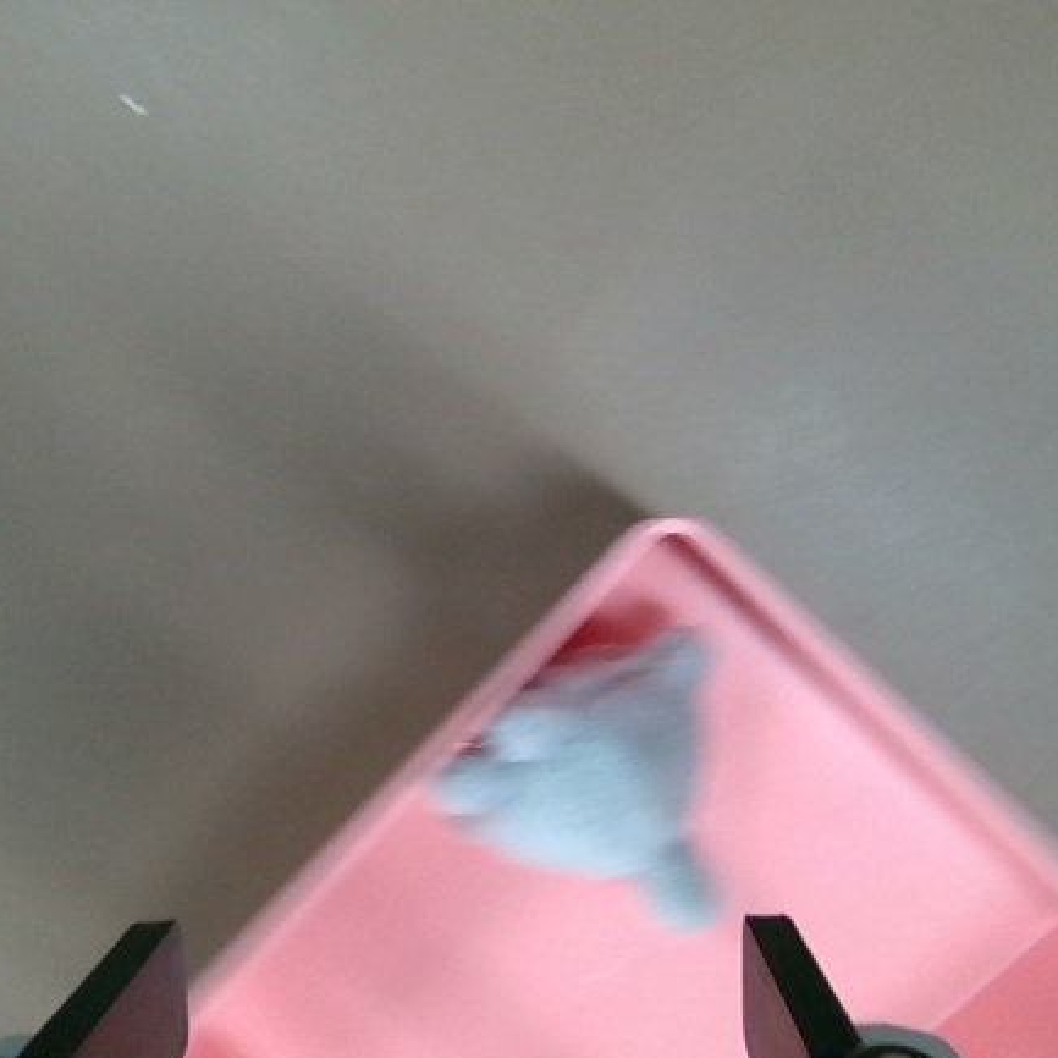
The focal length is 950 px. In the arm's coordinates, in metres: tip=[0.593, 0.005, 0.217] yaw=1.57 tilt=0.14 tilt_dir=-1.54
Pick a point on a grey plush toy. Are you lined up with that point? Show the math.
Grey plush toy: pixel (577, 783)
Spot straight below the gripper: (546, 732)
Gap right in the picture: about 0.008 m
Gap up in the picture: about -0.019 m
Picture right, in the arm's axes = (cos(yaw), sin(yaw)) = (cos(1.57), sin(1.57)) = (0.001, 1.000)
Picture up, in the arm's axes = (-sin(yaw), cos(yaw)) = (-1.000, 0.001)
Move = gap right * picture right + gap up * picture up = 0.008 * (0.001, 1.000) + (-0.019) * (-1.000, 0.001) = (0.019, 0.008) m
New position = tip + move = (0.593, 0.005) + (0.019, 0.008) = (0.612, 0.013) m
Distance to move = sqrt(0.019^2 + 0.008^2) = 0.021 m
Lined up (within 0.02 m)? 0.021 >= 0.02, so no
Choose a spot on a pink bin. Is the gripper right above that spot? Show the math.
Pink bin: pixel (436, 1007)
Spot straight below the gripper: (546, 732)
Gap right in the picture: about -0.059 m
Gap up in the picture: about -0.147 m
Picture right, in the arm's axes = (cos(yaw), sin(yaw)) = (cos(1.57), sin(1.57)) = (0.001, 1.000)
Picture up, in the arm's axes = (-sin(yaw), cos(yaw)) = (-1.000, 0.001)
Move = gap right * picture right + gap up * picture up = -0.059 * (0.001, 1.000) + (-0.147) * (-1.000, 0.001) = (0.147, -0.059) m
New position = tip + move = (0.593, 0.005) + (0.147, -0.059) = (0.740, -0.054) m
Distance to move = sqrt(0.147^2 + (-0.059)^2) = 0.158 m
Lined up (within 0.02 m)? 0.158 >= 0.02, so no
